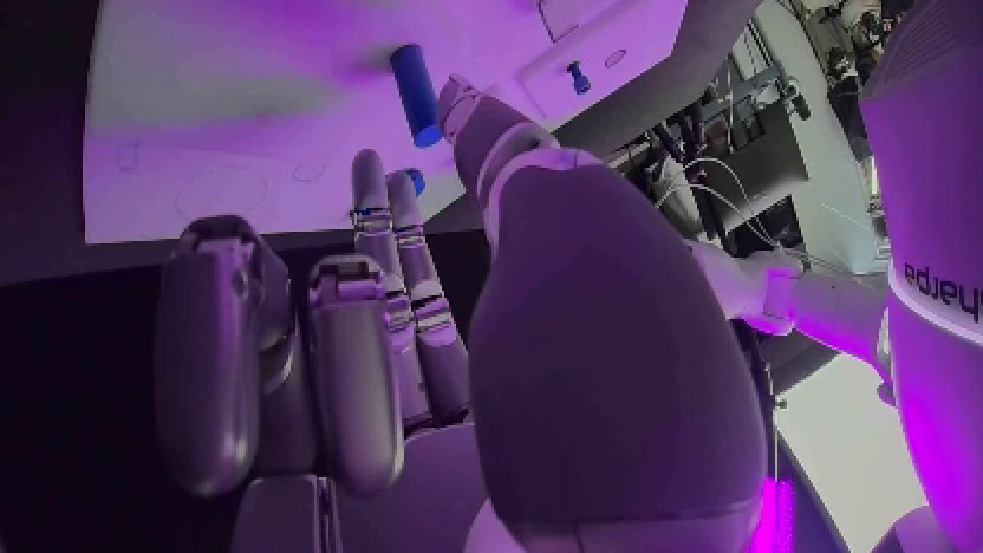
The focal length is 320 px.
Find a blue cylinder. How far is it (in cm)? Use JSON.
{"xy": [407, 64], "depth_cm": 13.7}
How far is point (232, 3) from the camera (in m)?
0.081
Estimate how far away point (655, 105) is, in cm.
51.4
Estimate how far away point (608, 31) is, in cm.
21.1
